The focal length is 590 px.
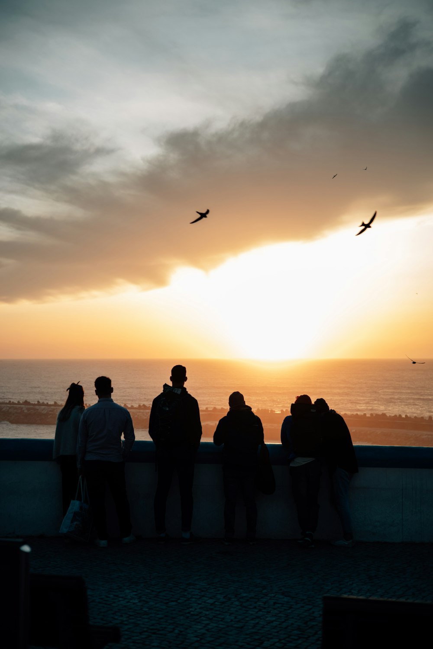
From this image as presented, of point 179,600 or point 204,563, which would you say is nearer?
point 179,600

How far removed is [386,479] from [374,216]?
4.70 metres

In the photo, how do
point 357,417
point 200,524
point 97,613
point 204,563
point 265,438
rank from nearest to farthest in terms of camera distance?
point 97,613, point 204,563, point 200,524, point 265,438, point 357,417

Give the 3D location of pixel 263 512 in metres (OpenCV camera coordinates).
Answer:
(0.56, 2.24, 7.04)

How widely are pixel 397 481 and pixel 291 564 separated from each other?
1.77 m

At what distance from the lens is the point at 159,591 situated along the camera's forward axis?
16.6ft

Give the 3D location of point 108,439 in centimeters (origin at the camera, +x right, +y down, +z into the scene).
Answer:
(-123, 131, 668)

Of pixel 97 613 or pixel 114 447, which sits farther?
pixel 114 447

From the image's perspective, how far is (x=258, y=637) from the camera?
412cm

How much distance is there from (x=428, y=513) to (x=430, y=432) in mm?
66484

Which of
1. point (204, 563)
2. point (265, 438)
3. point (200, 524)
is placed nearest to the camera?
point (204, 563)

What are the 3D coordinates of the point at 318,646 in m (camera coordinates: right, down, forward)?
(0.68, 2.17, 3.97)

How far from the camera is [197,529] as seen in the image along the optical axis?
7012mm

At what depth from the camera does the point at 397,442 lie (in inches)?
2349

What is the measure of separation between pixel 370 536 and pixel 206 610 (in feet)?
9.58

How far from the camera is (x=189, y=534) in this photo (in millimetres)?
6785

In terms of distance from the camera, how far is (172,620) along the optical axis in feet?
14.5

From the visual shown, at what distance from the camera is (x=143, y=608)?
4.66 m

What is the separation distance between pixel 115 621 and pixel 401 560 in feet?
10.4

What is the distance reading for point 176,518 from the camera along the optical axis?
23.1 ft

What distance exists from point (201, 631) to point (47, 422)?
7260 centimetres

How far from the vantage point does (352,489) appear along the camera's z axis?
6934 mm
